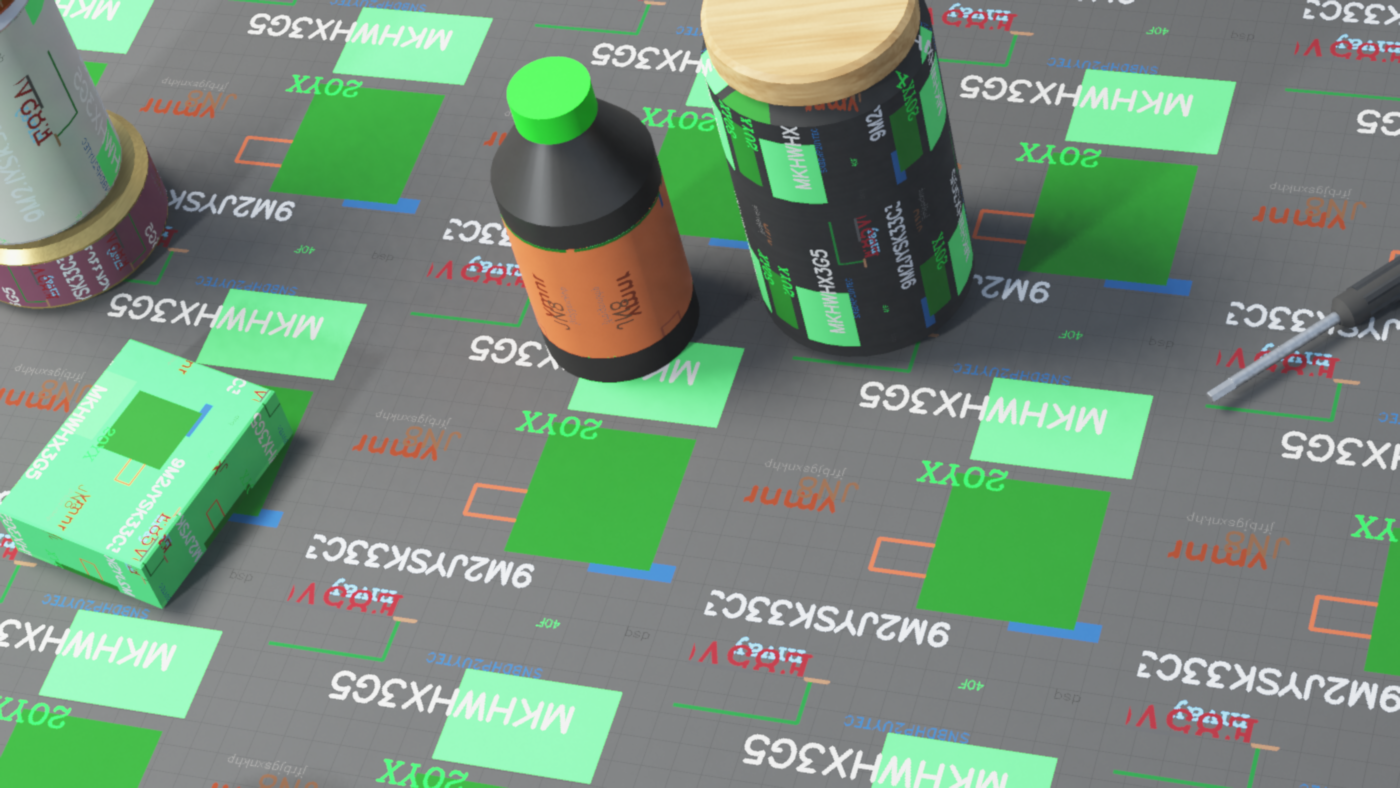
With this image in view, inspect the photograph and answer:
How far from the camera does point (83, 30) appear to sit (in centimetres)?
143.4

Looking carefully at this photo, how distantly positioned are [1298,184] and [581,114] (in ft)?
0.917

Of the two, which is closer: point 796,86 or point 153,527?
point 796,86

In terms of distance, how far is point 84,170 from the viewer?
1296 mm

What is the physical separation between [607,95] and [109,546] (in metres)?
0.284

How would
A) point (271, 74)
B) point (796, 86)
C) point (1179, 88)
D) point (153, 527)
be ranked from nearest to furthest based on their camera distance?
point (796, 86), point (153, 527), point (1179, 88), point (271, 74)

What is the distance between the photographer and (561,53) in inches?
54.02

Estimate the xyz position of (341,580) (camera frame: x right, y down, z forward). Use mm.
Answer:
(-131, 68, 1223)

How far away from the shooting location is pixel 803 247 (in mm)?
1193

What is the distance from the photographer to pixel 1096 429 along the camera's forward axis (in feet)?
3.946

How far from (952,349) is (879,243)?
0.068 metres

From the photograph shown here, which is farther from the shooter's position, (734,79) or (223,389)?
(223,389)

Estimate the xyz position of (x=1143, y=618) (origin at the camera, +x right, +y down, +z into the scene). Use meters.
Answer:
(0.152, 0.077, 1.149)

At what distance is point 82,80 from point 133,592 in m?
0.203

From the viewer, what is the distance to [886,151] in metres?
1.157

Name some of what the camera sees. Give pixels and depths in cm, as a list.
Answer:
- box (145, 472): 123.7 cm

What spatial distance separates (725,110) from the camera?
3.798ft

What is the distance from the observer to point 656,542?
1207mm
